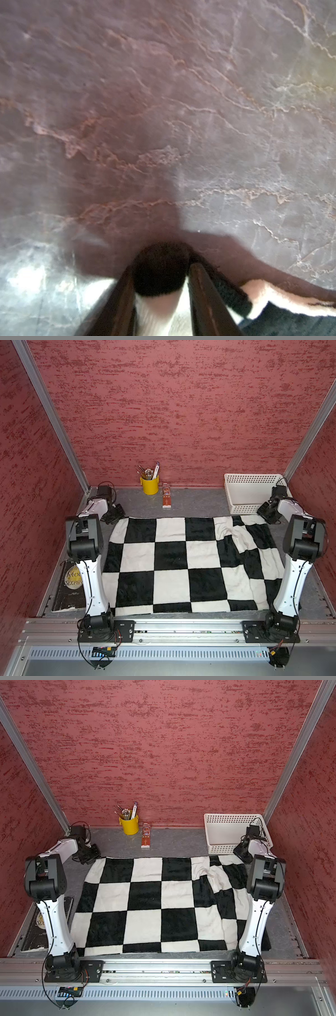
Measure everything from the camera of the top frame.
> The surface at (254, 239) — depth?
~123 millimetres
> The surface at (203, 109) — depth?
~96 millimetres
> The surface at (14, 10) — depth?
~66 millimetres
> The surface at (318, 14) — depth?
~108 millimetres
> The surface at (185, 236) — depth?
~106 millimetres
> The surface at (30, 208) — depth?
~79 millimetres
